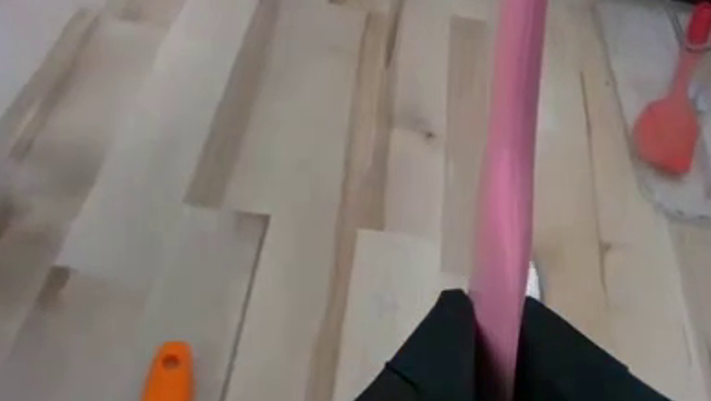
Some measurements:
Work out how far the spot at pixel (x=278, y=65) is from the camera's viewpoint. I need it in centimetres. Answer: 38 cm
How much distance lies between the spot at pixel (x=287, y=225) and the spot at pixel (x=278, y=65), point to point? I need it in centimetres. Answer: 12 cm
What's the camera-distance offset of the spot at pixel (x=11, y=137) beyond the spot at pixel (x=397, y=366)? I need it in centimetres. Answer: 25 cm
